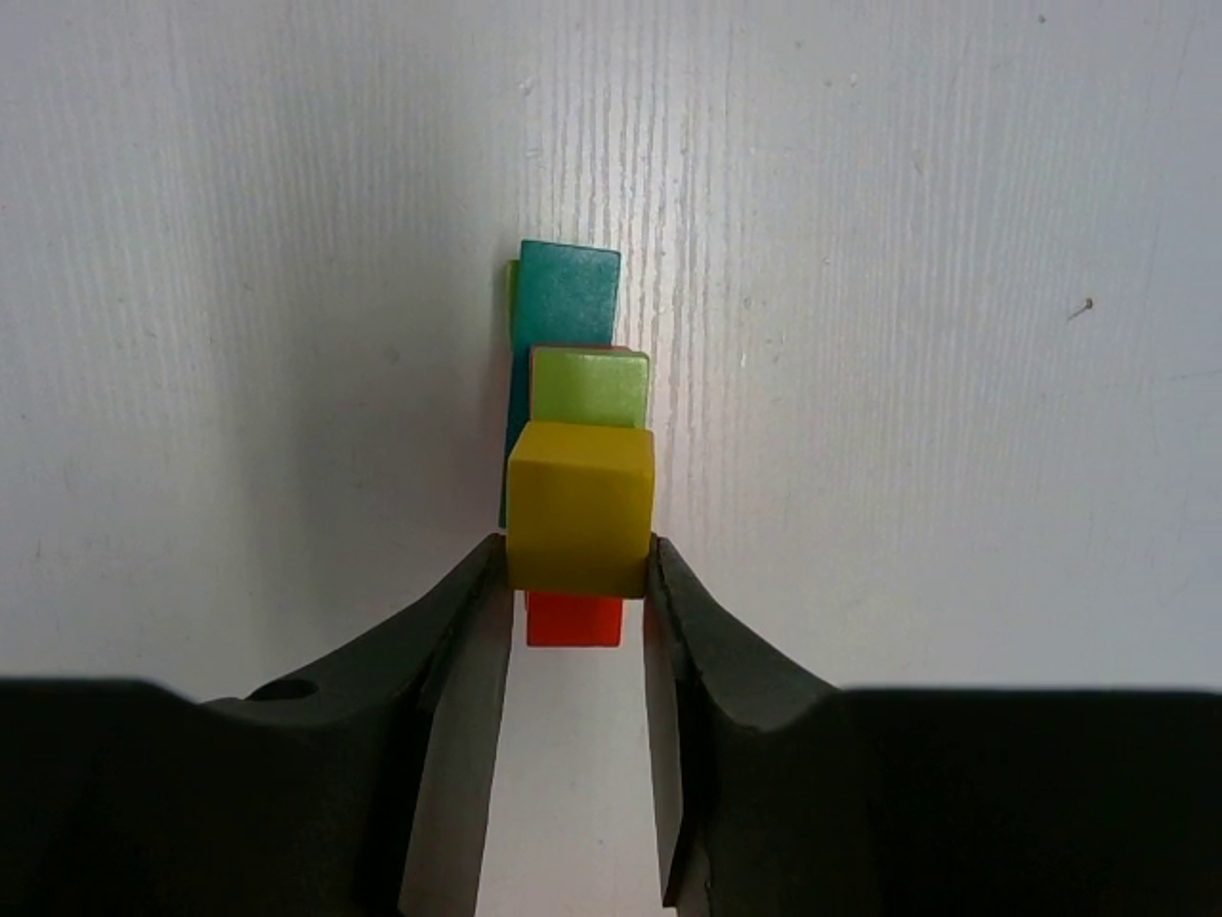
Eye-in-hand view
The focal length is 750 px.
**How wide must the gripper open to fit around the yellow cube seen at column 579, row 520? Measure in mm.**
25

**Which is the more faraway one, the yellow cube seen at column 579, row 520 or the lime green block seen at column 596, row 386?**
lime green block

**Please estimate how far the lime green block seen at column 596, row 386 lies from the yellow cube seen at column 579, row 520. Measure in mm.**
36

